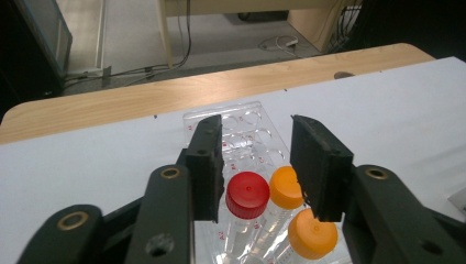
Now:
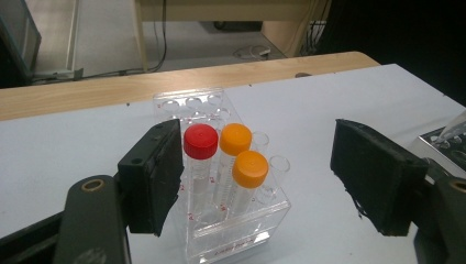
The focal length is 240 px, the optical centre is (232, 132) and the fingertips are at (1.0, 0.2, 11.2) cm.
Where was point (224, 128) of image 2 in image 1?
[274, 174]
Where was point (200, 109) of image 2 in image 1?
[236, 130]
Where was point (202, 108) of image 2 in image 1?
[239, 128]
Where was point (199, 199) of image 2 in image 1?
[238, 248]
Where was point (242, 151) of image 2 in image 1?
[296, 206]
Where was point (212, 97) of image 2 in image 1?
[249, 114]
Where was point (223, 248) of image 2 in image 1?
out of view
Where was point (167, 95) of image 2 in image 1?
[198, 112]
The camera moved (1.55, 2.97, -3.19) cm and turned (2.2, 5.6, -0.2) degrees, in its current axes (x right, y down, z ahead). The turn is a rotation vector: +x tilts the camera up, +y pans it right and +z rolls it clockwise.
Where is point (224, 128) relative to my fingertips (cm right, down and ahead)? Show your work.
Same point in image 1: (274, 174)
Lens distortion: small
Without the rotation = (274, 174) rotated by (-2.2, -5.6, 0.2) degrees = (250, 183)
Shift in y = 183 − 128 = 55 px
Pixels from centre = 183 − 132 = 51 px
Depth = (focal length × move down − pixels from centre × move ahead) ÷ shift = (240 × 2.97 − 51 × (-3.19)) ÷ 55 = (712.8 − (-162.69)) ÷ 55 = 875.49 ÷ 55 = 15.9 cm
Right of the camera = (x − centre x) × depth ÷ focal length = (224 − 232) × 15.9 ÷ 240 = -0.5 cm
Down from the camera = (y − centre y) × depth ÷ focal length = (128 − 132) × 15.9 ÷ 240 = -0.3 cm
From the fingertips = (right, down, depth) − fingertips = (-0.5, -0.3, 15.9) − (1.0, 0.2, 11.2) = (-1.5, -0.5, 4.7) cm
Between the fingers? no
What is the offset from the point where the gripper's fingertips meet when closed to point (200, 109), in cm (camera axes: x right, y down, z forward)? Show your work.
Same point in image 1: (236, 130)
Lens distortion: small
Without the rotation = (236, 130) rotated by (-2.2, -5.6, 0.2) degrees = (212, 139)
Shift in y = 139 − 109 = 30 px
Pixels from centre = 139 − 132 = 7 px
Depth = (focal length × move down − pixels from centre × move ahead) ÷ shift = (240 × 2.97 − 7 × (-3.19)) ÷ 30 = (712.8 − (-22.33)) ÷ 30 = 735.13 ÷ 30 = 24.5 cm
Right of the camera = (x − centre x) × depth ÷ focal length = (200 − 232) × 24.5 ÷ 240 = -3.3 cm
Down from the camera = (y − centre y) × depth ÷ focal length = (109 − 132) × 24.5 ÷ 240 = -2.3 cm
From the fingertips = (right, down, depth) − fingertips = (-3.3, -2.3, 24.5) − (1.0, 0.2, 11.2) = (-4.3, -2.5, 13.3) cm
Between the fingers? no
